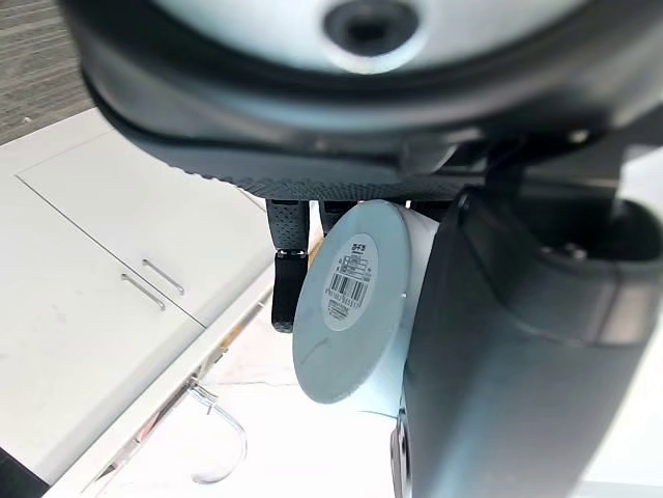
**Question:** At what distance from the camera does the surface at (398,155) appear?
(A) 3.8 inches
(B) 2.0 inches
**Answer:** B

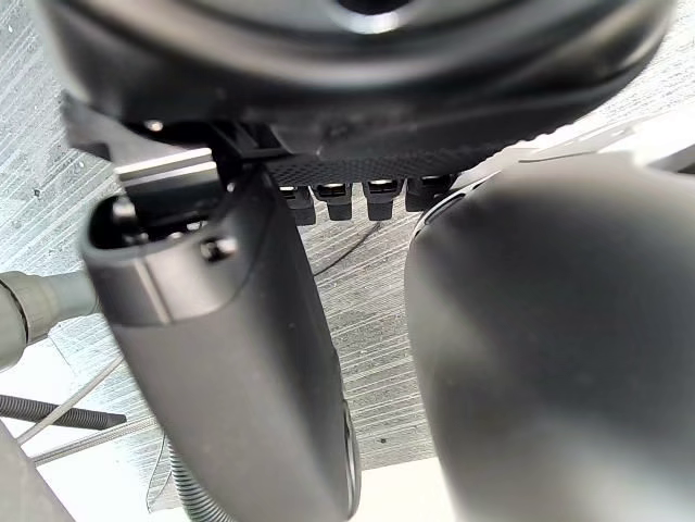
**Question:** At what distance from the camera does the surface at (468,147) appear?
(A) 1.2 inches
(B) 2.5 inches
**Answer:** B

